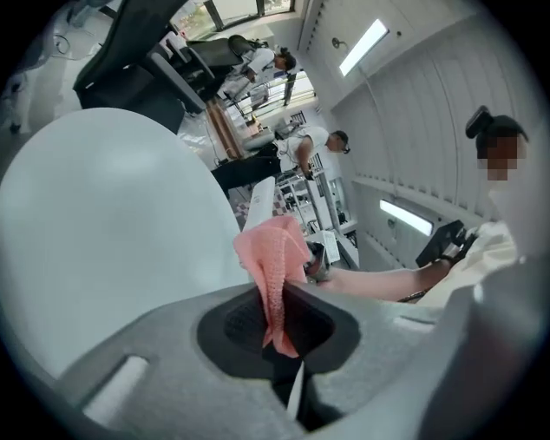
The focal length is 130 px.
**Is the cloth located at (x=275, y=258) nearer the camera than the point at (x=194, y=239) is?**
yep

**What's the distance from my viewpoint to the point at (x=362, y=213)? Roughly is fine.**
approximately 371 centimetres

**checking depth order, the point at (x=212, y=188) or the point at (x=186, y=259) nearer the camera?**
the point at (x=186, y=259)

